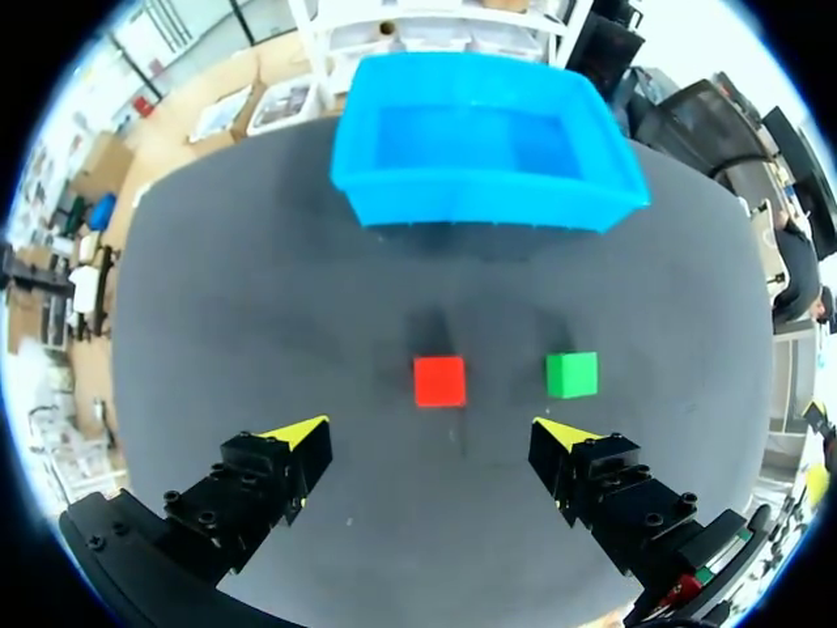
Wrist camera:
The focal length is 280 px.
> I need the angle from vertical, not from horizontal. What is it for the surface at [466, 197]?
3 degrees
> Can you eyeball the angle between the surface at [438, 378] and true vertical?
89 degrees
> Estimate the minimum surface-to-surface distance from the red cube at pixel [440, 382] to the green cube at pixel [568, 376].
3in
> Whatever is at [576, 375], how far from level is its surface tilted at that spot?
2 degrees
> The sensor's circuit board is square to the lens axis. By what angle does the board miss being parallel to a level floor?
9 degrees
